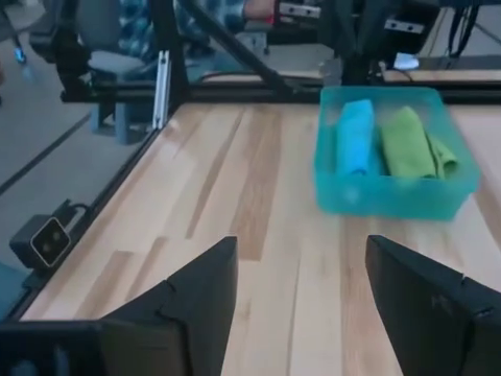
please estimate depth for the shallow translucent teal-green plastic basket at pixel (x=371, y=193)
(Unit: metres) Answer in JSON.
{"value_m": 0.398}
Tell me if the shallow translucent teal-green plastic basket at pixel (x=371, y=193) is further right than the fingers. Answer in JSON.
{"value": true}
